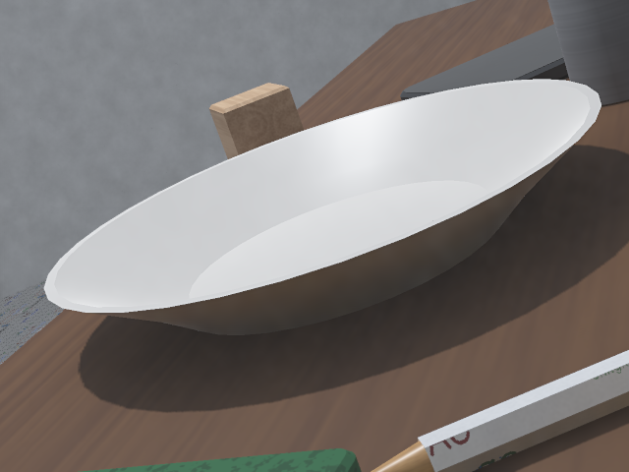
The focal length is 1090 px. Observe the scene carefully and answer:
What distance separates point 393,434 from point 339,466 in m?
0.064

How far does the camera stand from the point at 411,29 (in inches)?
29.15

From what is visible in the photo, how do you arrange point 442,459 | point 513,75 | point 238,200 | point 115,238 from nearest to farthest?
point 442,459 → point 115,238 → point 238,200 → point 513,75

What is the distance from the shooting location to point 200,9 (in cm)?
389.8

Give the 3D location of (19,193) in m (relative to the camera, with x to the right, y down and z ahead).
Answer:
(-1.004, -0.145, 3.711)

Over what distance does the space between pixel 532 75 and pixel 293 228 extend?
0.458 ft

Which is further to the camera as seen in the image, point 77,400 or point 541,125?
point 541,125

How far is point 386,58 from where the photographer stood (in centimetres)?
65.6

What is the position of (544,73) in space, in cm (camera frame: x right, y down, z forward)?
(9.2, -6.5, 43.6)

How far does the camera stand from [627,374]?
18.4cm

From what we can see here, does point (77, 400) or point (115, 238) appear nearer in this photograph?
point (77, 400)

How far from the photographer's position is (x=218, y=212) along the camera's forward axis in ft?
1.209

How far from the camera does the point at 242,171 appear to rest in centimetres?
38.3

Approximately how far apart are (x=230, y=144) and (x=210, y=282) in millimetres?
158

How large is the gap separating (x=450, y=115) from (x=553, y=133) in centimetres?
6.3

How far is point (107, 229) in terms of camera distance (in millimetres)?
352

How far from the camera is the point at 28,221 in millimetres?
3735
